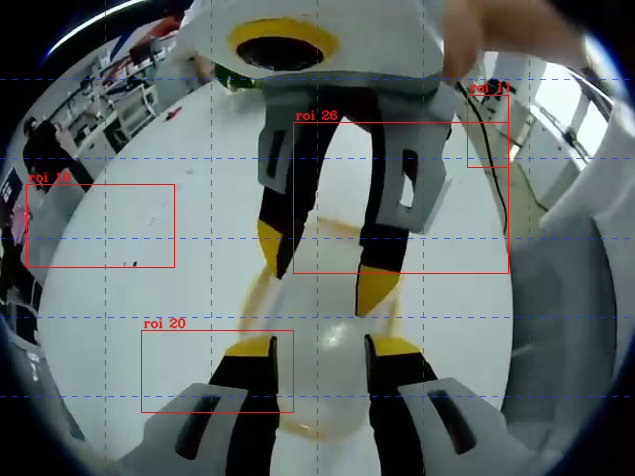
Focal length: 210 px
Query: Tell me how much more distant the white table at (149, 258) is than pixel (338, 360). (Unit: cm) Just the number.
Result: 5.7
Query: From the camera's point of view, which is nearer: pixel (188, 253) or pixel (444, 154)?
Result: pixel (188, 253)
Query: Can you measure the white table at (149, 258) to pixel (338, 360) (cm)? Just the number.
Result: 31.1
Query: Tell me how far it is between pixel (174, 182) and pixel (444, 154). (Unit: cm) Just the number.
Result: 56.7
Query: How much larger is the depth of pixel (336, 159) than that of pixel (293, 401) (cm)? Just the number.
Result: 18.4
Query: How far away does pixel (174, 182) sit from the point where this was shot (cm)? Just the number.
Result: 33.4
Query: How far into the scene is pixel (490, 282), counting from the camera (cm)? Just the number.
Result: 22.8
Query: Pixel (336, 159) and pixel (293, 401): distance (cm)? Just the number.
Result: 36.2
